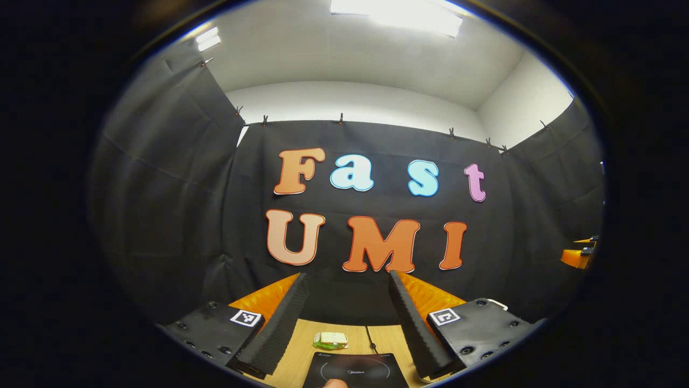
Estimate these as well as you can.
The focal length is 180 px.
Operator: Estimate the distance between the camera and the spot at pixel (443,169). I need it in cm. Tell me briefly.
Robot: Depth: 81.3 centimetres.
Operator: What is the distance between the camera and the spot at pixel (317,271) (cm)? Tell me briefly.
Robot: Approximately 72.3 centimetres.
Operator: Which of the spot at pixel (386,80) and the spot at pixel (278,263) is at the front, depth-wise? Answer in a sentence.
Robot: Pretty sure it's the spot at pixel (278,263).
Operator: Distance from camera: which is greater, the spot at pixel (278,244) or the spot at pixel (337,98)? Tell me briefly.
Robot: Looks like the spot at pixel (337,98).
